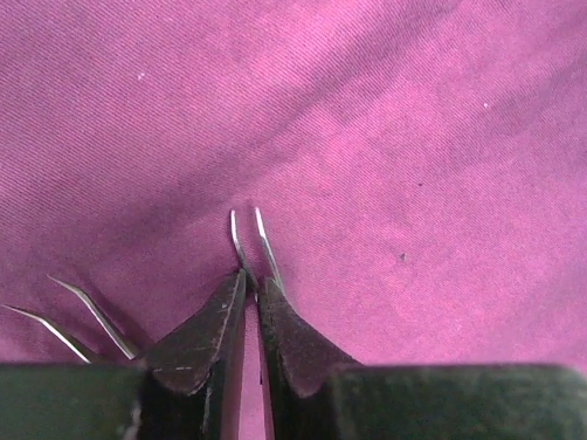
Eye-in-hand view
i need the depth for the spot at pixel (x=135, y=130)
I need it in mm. 114
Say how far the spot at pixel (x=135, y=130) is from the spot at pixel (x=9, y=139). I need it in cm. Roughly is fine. 3
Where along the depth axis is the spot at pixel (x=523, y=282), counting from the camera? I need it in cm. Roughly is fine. 20
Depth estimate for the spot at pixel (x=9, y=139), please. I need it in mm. 103
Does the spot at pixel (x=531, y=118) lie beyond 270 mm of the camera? No
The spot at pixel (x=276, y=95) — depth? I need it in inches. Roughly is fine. 5
